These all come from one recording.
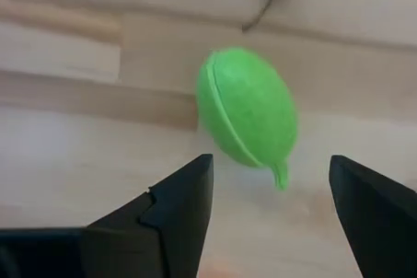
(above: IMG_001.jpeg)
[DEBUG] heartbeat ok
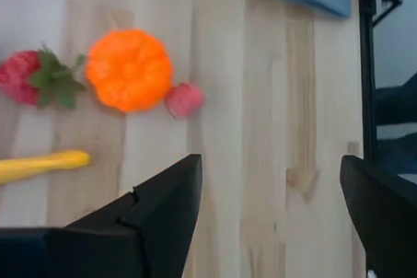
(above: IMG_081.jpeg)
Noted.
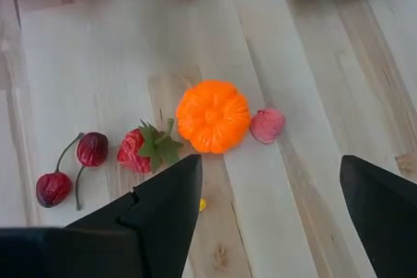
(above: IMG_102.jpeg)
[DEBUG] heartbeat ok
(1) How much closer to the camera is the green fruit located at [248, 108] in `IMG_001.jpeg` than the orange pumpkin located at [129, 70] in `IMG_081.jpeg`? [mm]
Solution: 30 mm
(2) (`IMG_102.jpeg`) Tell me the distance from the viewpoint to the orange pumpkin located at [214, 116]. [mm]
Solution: 199 mm
